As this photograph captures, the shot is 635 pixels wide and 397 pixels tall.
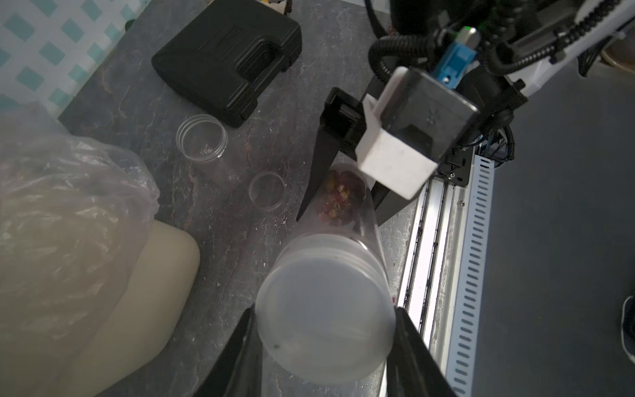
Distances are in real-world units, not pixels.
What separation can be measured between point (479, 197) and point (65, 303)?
52.5 centimetres

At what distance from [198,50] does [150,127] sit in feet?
0.552

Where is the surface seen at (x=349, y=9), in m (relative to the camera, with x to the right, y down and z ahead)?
(0.079, -0.433, 0.544)

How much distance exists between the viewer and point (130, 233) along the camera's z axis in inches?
7.03

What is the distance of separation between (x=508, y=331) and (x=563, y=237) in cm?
19.0

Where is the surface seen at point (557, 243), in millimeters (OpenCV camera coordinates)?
(416, 74, 383)

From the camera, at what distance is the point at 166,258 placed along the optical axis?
281 mm

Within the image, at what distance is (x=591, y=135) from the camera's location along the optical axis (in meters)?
0.442

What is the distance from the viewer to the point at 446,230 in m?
0.394

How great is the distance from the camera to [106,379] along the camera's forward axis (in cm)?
24.5

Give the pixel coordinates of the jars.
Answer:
(342, 221)

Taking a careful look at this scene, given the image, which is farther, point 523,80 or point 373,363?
point 523,80

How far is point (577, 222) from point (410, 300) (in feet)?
1.102

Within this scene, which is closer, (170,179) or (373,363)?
(373,363)

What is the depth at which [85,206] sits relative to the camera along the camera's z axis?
15.6 centimetres

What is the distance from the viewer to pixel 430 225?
0.399 metres

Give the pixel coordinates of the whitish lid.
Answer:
(324, 310)

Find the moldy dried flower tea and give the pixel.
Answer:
(339, 196)

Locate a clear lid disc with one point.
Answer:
(267,191)

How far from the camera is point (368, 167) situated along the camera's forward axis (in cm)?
10.3

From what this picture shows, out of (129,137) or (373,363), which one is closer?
(373,363)
